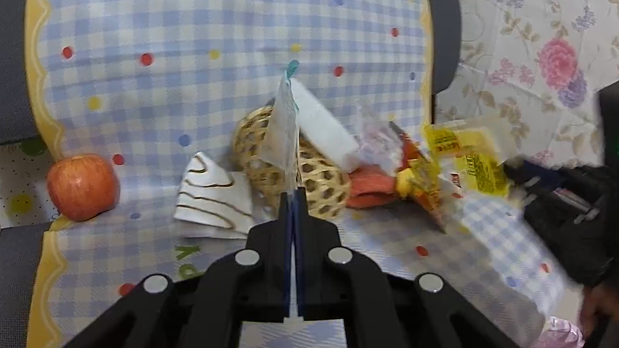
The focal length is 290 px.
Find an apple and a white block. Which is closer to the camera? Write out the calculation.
Apple: pixel (81, 184), depth ≈ 22.0 cm
White block: pixel (322, 128), depth ≈ 26.4 cm
Depths: 22.0 < 26.4
Closer to the camera: apple
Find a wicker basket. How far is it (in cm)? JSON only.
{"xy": [315, 180], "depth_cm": 23.9}
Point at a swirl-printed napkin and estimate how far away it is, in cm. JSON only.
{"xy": [212, 193], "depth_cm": 27.1}
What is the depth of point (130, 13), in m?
0.23
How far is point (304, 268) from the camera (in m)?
0.08
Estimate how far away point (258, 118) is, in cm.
32.2
